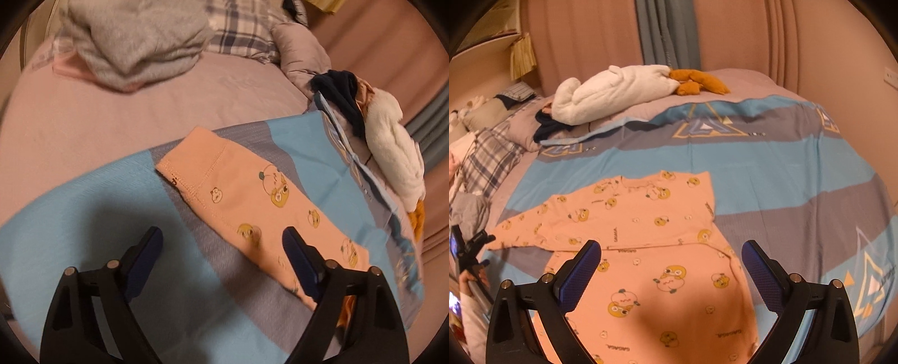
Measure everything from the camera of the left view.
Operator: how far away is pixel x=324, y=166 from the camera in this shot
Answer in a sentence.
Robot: It's 281 mm away.
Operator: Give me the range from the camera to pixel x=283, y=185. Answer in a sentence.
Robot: I'd say 194 mm.
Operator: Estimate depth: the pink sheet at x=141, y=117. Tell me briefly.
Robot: Somewhere near 162 mm.
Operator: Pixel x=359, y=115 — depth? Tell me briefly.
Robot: Estimated at 396 mm.
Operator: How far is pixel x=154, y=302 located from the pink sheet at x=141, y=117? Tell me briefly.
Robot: Somewhere around 174 mm.
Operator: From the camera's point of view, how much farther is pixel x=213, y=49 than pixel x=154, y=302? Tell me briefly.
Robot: 257 mm farther.
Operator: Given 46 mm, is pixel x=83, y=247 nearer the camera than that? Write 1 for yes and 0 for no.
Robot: 0
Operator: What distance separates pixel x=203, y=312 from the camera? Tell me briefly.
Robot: About 100 mm from the camera.
